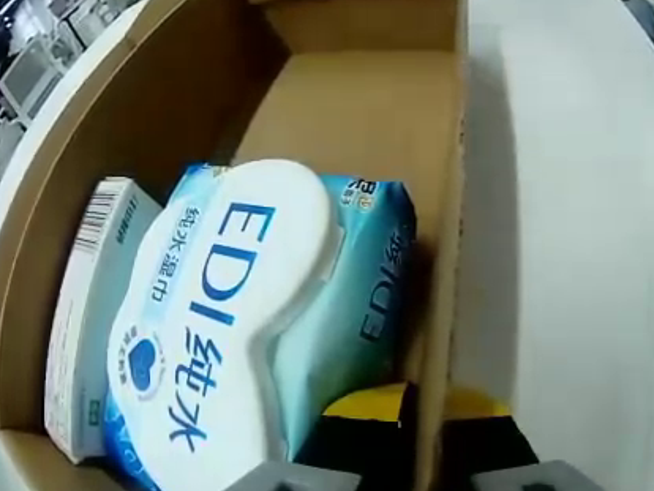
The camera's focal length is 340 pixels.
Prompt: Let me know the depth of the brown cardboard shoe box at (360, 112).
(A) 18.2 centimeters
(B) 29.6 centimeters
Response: (A)

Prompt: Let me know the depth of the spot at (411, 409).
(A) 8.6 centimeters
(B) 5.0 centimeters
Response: (A)

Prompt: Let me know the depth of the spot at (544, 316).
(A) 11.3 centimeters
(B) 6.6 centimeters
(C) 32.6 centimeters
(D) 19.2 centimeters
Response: (A)

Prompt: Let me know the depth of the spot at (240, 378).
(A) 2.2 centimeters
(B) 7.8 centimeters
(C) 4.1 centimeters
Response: (B)

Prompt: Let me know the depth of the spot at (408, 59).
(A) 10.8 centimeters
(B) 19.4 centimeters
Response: (B)

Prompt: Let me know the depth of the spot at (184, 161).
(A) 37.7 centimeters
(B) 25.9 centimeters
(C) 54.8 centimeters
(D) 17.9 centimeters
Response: (D)

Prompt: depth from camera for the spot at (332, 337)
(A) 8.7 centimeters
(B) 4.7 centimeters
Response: (A)

